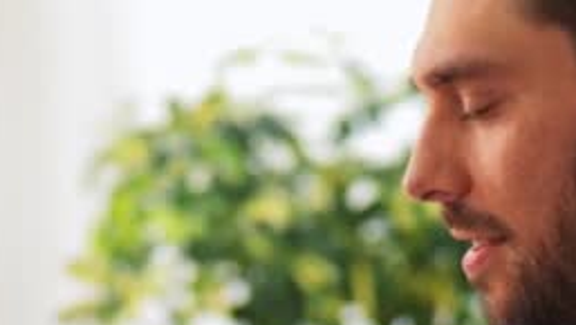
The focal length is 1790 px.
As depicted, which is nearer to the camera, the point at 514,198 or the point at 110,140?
the point at 514,198

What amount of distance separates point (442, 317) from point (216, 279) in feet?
0.96

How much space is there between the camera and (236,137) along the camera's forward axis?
2292 millimetres

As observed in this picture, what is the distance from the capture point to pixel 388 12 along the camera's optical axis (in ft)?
8.93

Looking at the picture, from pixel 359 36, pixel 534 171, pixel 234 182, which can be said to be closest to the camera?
pixel 534 171

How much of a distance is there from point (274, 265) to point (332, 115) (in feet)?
1.40

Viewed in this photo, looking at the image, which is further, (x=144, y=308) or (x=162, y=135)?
(x=144, y=308)

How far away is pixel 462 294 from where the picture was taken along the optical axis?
7.37 feet

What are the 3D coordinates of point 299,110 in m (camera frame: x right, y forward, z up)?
(0.02, 2.67, 0.08)

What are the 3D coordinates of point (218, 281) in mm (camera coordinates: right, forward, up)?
(-89, 2295, -152)

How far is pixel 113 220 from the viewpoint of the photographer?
2.39m

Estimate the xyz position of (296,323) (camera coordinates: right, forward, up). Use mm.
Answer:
(11, 2229, -201)

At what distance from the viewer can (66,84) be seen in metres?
2.96

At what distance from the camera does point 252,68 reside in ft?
9.16

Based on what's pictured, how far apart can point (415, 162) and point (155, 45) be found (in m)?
1.68

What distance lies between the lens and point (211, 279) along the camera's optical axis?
2.30 m

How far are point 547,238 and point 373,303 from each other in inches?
39.9

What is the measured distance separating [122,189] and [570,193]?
123 centimetres

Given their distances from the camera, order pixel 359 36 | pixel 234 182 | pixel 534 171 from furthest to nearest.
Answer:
1. pixel 359 36
2. pixel 234 182
3. pixel 534 171

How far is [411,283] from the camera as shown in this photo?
223 centimetres

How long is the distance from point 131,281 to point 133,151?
0.18 m

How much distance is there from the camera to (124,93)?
2.90 metres

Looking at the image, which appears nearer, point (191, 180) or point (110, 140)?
point (191, 180)
